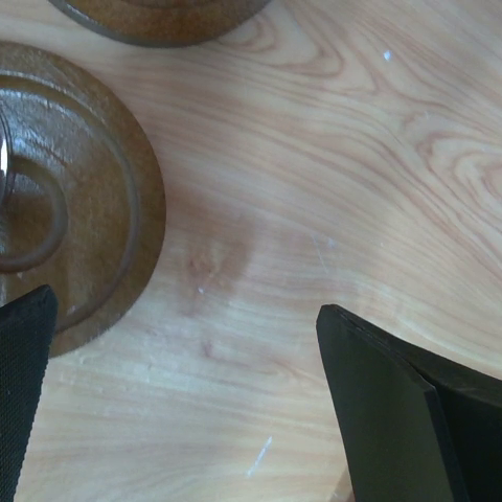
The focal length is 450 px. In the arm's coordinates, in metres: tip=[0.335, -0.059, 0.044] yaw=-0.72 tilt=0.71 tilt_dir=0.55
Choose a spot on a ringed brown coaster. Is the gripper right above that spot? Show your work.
Ringed brown coaster: at (73, 234)
Going straight down, the gripper lands at: (166, 284)
Gap right in the picture ≈ -0.035 m
Gap up in the picture ≈ 0.022 m
Picture right, in the arm's axes = (cos(yaw), sin(yaw)) = (cos(-0.72), sin(-0.72)) = (0.752, -0.659)
Picture up, in the arm's axes = (-sin(yaw), cos(yaw)) = (0.659, 0.752)
Move = gap right × picture right + gap up × picture up = -0.035 × (0.752, -0.659) + 0.022 × (0.659, 0.752) = (-0.012, 0.040) m
New position = tip + move = (0.335, -0.059) + (-0.012, 0.040) = (0.323, -0.019) m
Length of the move = √((-0.012)² + 0.040²) = 0.042 m
Lined up (within 0.02 m)? 0.042 ≥ 0.02, so no
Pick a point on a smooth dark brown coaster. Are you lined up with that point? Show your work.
Smooth dark brown coaster: at (151, 23)
Going straight down, the gripper lands at: (166, 284)
Gap right in the picture ≈ -0.009 m
Gap up in the picture ≈ 0.092 m
Picture right, in the arm's axes = (cos(yaw), sin(yaw)) = (cos(-0.72), sin(-0.72)) = (0.752, -0.659)
Picture up, in the arm's axes = (-sin(yaw), cos(yaw)) = (0.659, 0.752)
Move = gap right × picture right + gap up × picture up = -0.009 × (0.752, -0.659) + 0.092 × (0.659, 0.752) = (0.054, 0.075) m
New position = tip + move = (0.335, -0.059) + (0.054, 0.075) = (0.389, 0.016) m
Length of the move = √(0.054² + 0.075²) = 0.092 m
Lined up (within 0.02 m)? 0.092 ≥ 0.02, so no
